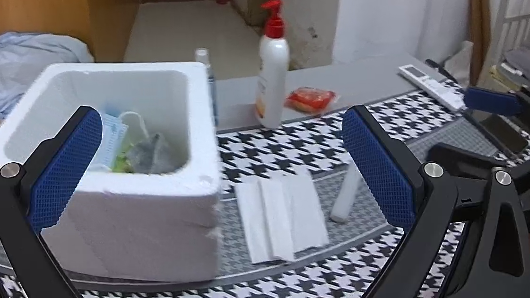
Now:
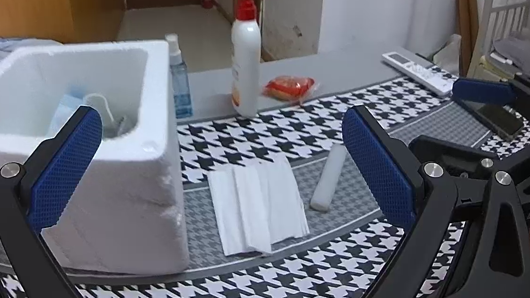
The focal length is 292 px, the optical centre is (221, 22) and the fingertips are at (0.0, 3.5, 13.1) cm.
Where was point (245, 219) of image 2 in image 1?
[271, 229]
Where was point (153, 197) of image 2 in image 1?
[203, 222]
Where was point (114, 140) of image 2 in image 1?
[171, 175]
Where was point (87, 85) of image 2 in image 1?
[123, 103]
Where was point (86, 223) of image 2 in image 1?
[130, 239]
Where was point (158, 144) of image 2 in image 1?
[212, 179]
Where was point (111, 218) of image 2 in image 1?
[159, 239]
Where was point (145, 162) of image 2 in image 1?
[204, 196]
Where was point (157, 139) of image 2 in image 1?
[210, 174]
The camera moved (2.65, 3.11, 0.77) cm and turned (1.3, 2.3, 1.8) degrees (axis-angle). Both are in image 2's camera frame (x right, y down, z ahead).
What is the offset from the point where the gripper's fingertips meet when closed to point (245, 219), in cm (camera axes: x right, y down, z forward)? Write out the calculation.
Match in image 1: (271, 229)
Lens distortion: too large to triangulate
Estimated depth ≈ 24.1 cm
Right of the camera ≈ 2.4 cm
Down from the camera ≈ 19.5 cm
Offset = (right, down, depth) - fingertips = (2.4, 19.5, 24.1) - (0.0, 3.5, 13.1) = (2.4, 16.0, 11.0) cm
Between the fingers? no
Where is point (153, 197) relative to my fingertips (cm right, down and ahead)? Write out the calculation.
Match in image 1: (203, 222)
Lens distortion: too large to triangulate
Estimated depth ≈ 14.6 cm
Right of the camera ≈ -4.0 cm
Down from the camera ≈ 10.3 cm
Offset = (right, down, depth) - fingertips = (-4.0, 10.3, 14.6) - (0.0, 3.5, 13.1) = (-4.0, 6.8, 1.5) cm
Between the fingers? no
